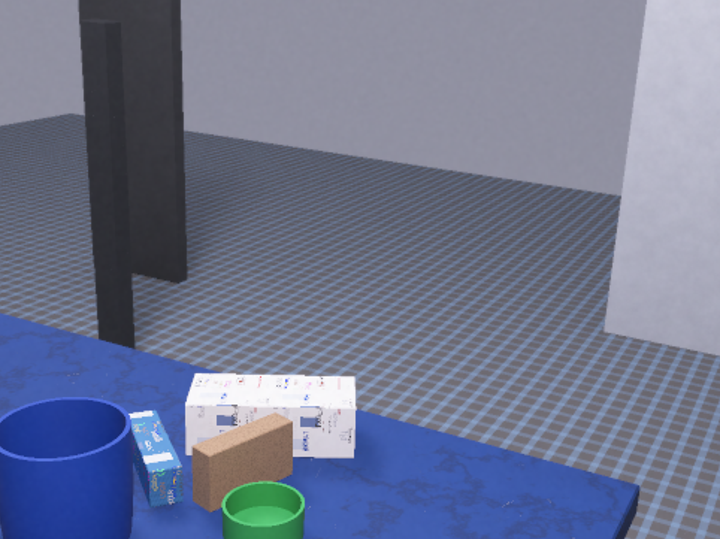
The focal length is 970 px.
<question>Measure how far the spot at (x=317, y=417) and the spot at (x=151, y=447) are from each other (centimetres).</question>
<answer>13.7</answer>
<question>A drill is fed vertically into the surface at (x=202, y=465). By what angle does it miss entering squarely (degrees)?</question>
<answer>90</answer>
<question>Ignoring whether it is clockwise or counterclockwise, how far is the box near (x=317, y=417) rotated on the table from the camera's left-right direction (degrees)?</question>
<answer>1</answer>
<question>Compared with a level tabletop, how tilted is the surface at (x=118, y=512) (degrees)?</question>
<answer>87</answer>
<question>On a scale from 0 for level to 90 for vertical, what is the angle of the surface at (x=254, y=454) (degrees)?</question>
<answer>90</answer>
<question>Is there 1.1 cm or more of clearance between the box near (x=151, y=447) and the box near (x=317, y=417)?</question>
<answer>yep</answer>
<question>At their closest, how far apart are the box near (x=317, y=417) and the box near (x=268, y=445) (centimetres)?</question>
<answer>1.3</answer>
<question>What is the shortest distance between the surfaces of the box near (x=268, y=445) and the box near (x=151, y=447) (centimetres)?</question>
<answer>0.7</answer>
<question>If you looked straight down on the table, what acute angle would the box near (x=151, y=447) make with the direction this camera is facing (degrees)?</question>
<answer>23</answer>
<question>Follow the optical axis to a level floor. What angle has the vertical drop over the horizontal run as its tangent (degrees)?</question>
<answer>19</answer>
